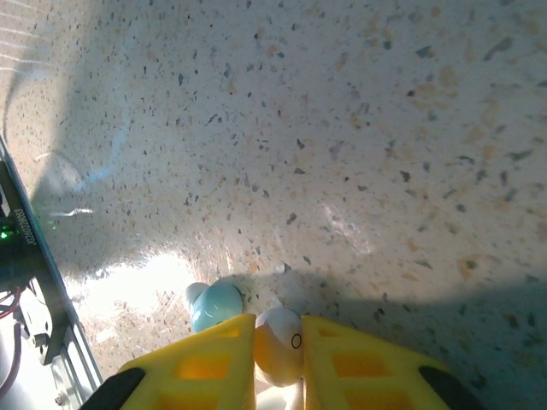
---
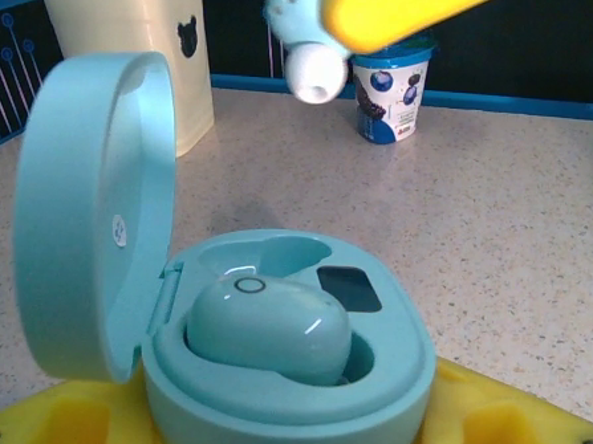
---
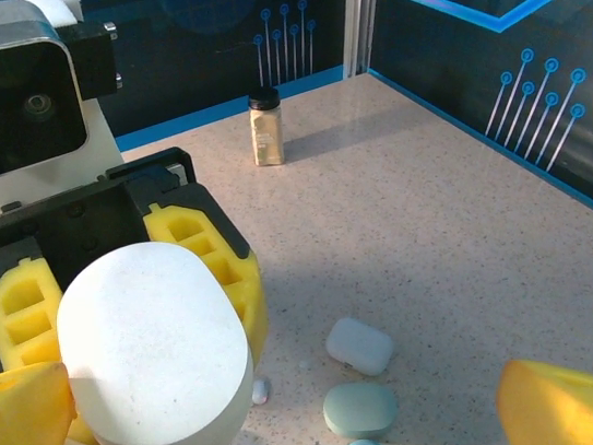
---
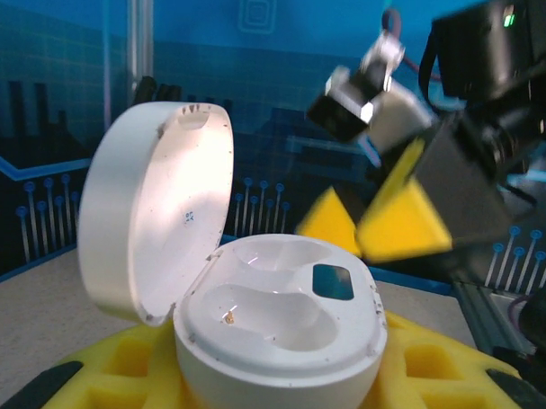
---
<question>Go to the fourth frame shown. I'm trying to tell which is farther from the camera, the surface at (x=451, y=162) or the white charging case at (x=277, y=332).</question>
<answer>surface at (x=451, y=162)</answer>
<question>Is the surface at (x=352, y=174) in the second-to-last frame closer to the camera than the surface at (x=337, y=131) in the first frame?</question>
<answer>nope</answer>
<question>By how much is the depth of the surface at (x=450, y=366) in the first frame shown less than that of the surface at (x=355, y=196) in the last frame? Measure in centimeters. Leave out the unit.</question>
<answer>20.4</answer>
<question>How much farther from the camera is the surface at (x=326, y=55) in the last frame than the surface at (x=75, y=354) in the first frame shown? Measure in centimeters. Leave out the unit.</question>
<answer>42.2</answer>
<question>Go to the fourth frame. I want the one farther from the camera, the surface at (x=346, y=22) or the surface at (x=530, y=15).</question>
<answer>surface at (x=346, y=22)</answer>
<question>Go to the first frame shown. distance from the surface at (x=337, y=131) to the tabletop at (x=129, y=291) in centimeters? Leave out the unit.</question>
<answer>14.4</answer>
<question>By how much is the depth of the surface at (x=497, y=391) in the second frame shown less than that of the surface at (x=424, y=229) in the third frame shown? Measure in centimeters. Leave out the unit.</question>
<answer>46.1</answer>
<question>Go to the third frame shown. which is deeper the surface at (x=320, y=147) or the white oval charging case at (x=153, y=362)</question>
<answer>surface at (x=320, y=147)</answer>
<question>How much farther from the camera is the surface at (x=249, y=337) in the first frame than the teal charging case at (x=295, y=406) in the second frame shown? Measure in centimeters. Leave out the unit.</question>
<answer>2.1</answer>
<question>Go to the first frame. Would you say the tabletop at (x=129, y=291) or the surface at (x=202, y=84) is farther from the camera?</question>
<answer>tabletop at (x=129, y=291)</answer>
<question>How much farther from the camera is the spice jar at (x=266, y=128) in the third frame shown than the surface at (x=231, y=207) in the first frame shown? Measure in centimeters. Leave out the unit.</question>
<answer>46.8</answer>
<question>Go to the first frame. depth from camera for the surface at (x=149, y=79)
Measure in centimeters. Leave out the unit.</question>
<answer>14.3</answer>
